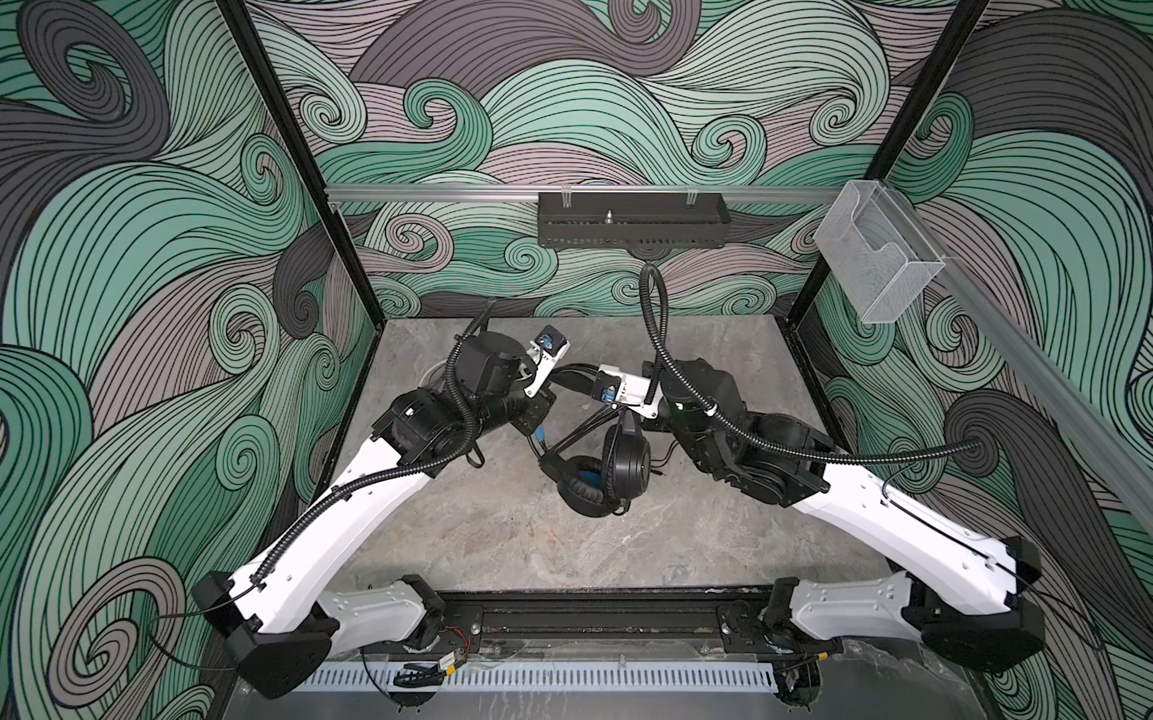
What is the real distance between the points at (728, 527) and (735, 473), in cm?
51.1
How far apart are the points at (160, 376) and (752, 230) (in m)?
1.177
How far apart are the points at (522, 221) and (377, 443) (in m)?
0.757
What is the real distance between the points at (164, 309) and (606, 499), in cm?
67.4
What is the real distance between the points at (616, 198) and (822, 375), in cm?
72.9
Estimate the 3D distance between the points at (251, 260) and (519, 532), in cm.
70.6
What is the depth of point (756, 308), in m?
1.273
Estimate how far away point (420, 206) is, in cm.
102.9
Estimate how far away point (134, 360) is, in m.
0.570
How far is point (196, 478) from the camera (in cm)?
66.8
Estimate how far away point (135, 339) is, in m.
0.571
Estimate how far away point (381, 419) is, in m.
0.448
